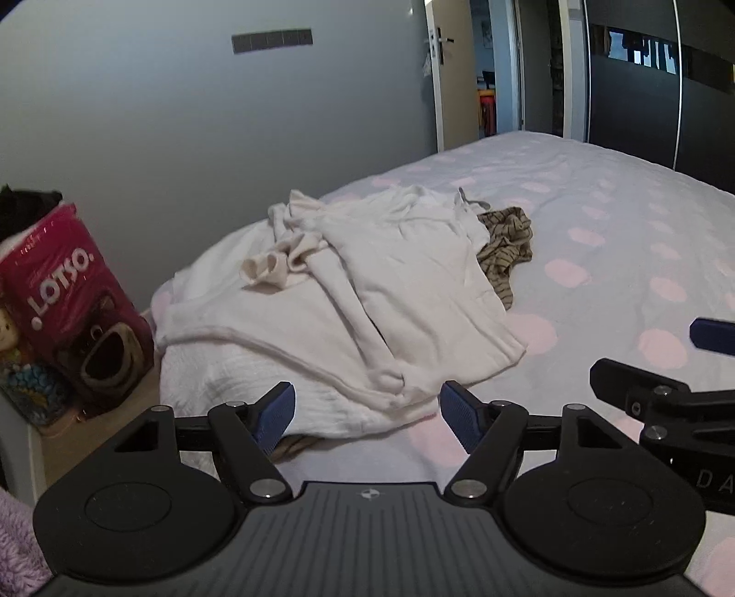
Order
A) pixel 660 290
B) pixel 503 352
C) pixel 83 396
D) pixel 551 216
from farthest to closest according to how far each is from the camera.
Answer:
pixel 83 396 → pixel 551 216 → pixel 660 290 → pixel 503 352

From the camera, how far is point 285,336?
31.2 centimetres

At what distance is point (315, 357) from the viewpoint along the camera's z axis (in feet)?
1.001

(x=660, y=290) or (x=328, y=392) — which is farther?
(x=660, y=290)

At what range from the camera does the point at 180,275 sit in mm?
580

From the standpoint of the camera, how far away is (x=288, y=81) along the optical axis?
1281 millimetres

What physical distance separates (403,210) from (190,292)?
1.236 ft

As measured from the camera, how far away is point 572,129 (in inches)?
68.11

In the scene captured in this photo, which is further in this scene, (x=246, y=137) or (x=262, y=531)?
(x=246, y=137)

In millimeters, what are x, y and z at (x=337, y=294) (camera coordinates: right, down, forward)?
(-33, -12, 336)

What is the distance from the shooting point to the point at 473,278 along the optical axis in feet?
1.284

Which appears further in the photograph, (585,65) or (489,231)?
(585,65)

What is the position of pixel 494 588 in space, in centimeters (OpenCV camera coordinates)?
(1.8, 4.2, 3.5)

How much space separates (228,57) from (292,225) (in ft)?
3.727

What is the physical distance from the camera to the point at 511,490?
57mm

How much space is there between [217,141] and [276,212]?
924 millimetres

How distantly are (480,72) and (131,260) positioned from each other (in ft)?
7.818

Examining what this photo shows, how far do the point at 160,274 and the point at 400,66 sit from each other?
1625mm

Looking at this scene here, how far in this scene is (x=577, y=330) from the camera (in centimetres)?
35.3

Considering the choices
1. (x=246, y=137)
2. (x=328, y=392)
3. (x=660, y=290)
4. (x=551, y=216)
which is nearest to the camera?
(x=328, y=392)

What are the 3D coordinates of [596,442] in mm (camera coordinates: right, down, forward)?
(63, 38, 75)

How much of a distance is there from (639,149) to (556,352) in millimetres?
2401

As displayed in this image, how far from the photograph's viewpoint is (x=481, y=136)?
2031mm
